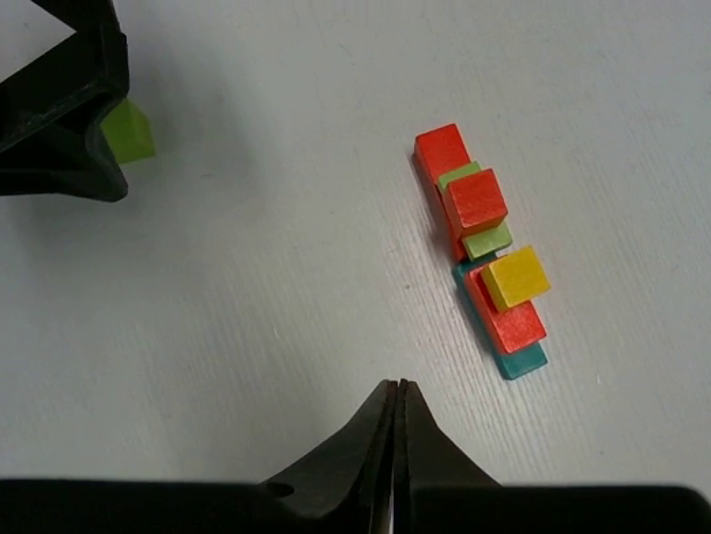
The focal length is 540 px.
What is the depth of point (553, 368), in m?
0.325
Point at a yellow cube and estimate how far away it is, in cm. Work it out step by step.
Position in the image: (516, 279)
Endpoints: (487, 290), (541, 267)
Span in pixels = √((541 − 487)² + (290 − 267)²) = 59 px
Real span ≈ 2.9 cm
Depth = focal length × real span / span in pixels = 540 × 2.9 / 59 = 26.5 cm
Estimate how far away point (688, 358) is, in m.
0.330
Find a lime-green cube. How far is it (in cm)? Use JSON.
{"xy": [125, 128], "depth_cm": 30.0}
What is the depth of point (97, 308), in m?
0.312
